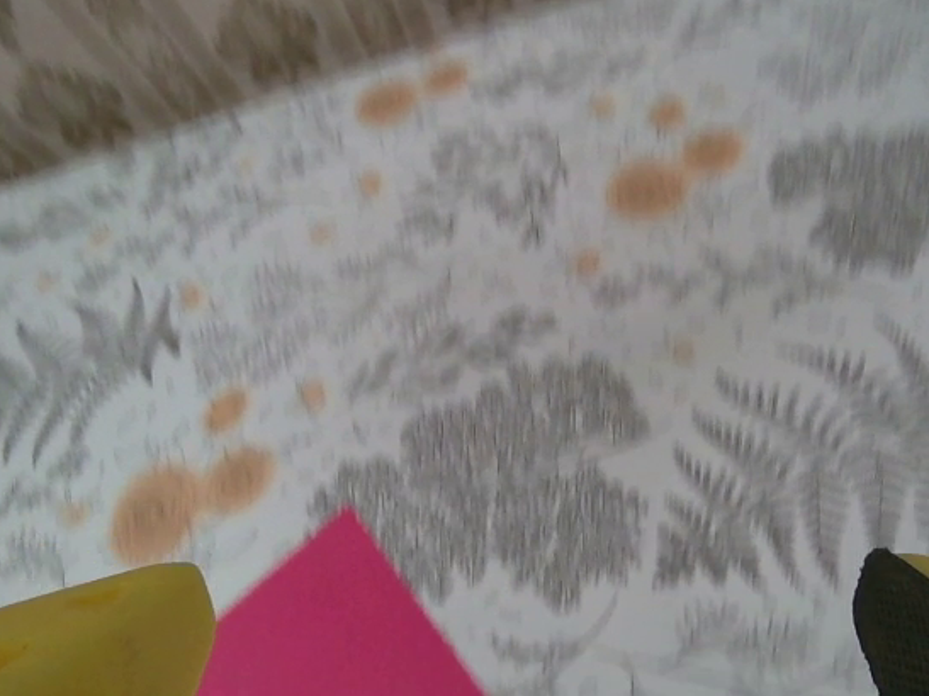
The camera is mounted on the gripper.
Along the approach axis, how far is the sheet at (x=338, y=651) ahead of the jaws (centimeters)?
About 11.3cm along the axis.
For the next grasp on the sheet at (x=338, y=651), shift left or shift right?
Left, that's it.
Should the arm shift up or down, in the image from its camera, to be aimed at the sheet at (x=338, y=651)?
Should be down.
